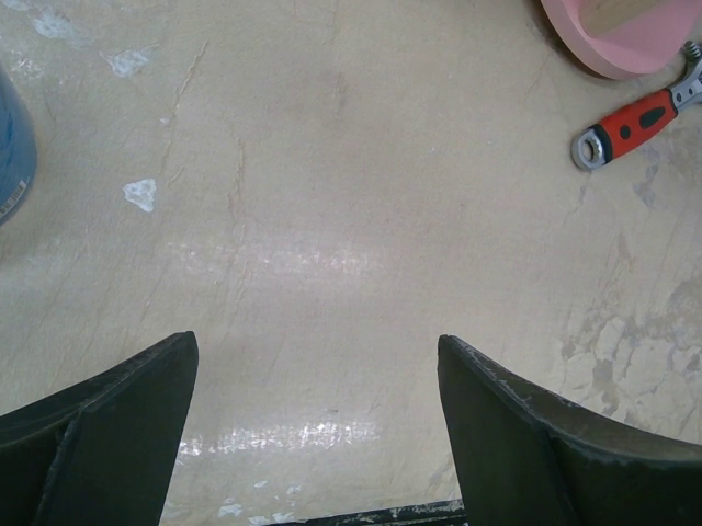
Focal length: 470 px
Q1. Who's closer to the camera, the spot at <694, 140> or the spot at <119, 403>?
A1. The spot at <119, 403>.

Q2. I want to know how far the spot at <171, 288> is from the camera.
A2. 25.1 centimetres.

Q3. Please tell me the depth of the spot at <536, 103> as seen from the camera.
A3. 37.5 centimetres.

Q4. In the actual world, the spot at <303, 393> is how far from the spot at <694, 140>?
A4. 45.4 centimetres.

